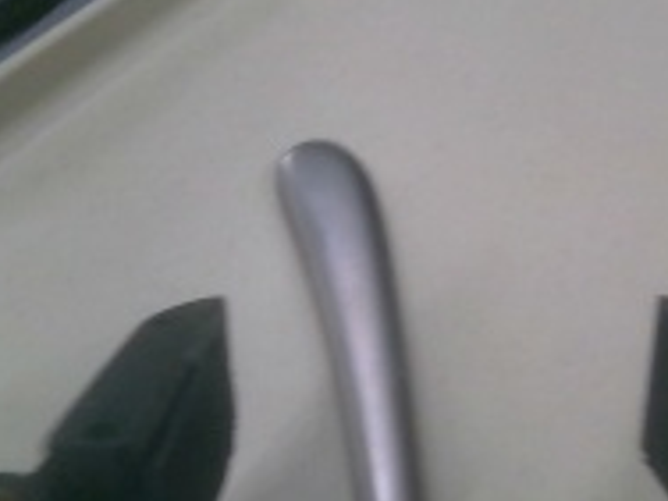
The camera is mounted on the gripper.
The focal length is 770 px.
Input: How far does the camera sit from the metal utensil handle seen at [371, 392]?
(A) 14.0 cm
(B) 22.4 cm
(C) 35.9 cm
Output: A
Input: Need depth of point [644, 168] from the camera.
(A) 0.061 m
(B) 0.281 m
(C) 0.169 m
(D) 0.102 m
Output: C
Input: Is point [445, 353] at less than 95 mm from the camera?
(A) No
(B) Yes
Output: A
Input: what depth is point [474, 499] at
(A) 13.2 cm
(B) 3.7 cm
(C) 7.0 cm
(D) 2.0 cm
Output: A
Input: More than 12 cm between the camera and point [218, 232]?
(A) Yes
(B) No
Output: A
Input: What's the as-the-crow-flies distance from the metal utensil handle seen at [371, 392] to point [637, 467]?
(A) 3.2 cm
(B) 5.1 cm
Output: B
